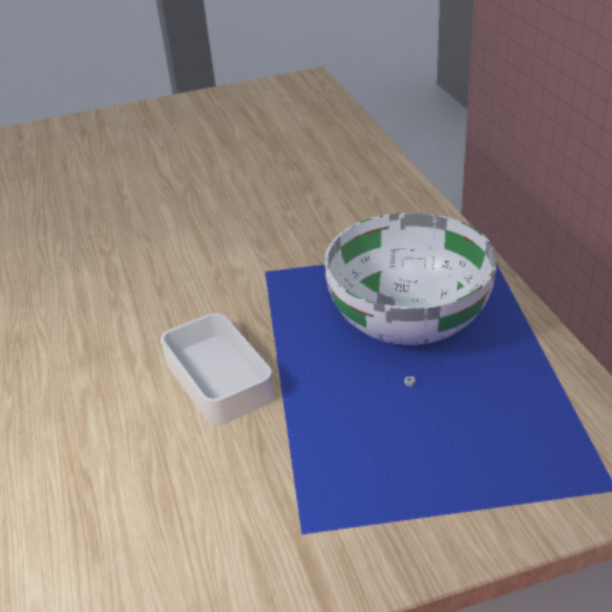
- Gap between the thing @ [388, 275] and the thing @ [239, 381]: 99 millimeters
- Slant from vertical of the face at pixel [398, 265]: 40 deg
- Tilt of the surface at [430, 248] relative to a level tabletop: 67 deg
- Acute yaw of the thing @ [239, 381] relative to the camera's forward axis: 27 deg
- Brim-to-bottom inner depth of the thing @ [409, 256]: 86 millimeters
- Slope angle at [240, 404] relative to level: 90 deg
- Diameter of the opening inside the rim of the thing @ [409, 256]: 177 millimeters
